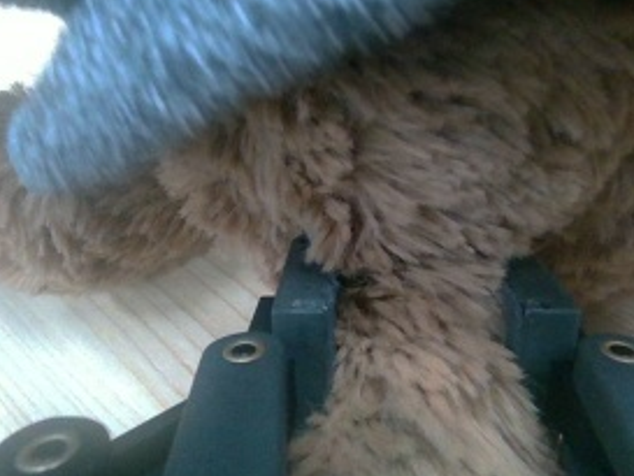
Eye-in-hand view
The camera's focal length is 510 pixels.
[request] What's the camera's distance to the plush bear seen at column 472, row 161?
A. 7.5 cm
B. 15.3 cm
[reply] A
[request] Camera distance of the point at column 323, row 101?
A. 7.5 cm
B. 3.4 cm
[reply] A
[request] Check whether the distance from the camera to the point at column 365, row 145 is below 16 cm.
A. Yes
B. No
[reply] A
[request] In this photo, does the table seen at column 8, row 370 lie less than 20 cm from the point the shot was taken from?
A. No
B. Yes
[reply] B
